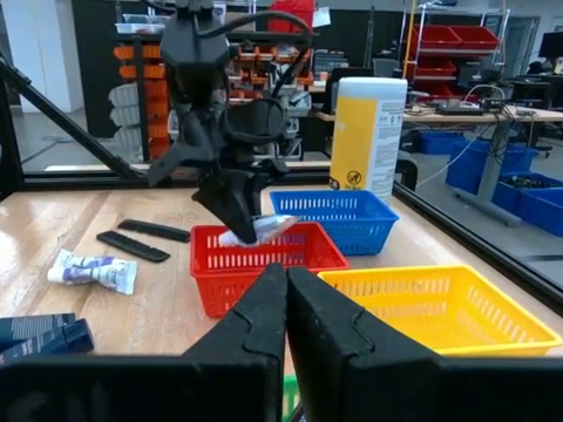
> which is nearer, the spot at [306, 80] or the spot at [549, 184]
the spot at [306, 80]
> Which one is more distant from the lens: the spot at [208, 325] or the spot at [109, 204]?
the spot at [109, 204]
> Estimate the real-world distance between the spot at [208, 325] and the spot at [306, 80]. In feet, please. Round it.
7 feet
